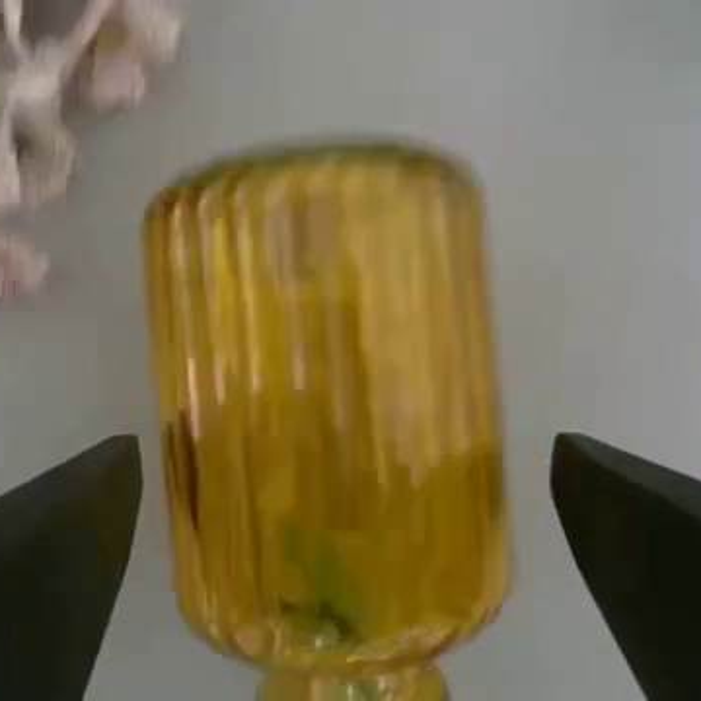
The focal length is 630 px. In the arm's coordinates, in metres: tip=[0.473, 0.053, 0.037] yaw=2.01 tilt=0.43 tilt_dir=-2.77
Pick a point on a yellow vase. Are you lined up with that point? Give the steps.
Yellow vase: pixel (320, 320)
Going straight down, the gripper lands at: (348, 460)
Error right in the image ~ -0.006 m
Error up in the image ~ 0.022 m
Image right, in the arm's axes = (cos(yaw), sin(yaw)) = (cos(2.01), sin(2.01)) = (-0.425, 0.905)
Image up, in the arm's axes = (-sin(yaw), cos(yaw)) = (-0.905, -0.425)
Move = error right * image right + error up * image up = -0.006 * (-0.425, 0.905) + 0.022 * (-0.905, -0.425) = (-0.017, -0.015) m
Target = tip + move = (0.473, 0.053) + (-0.017, -0.015) = (0.456, 0.038) m
Length of the move = sqrt((-0.017)**2 + (-0.015)**2) = 0.023 m
Lined up (within 0.02 m)? 0.023 >= 0.02, so no
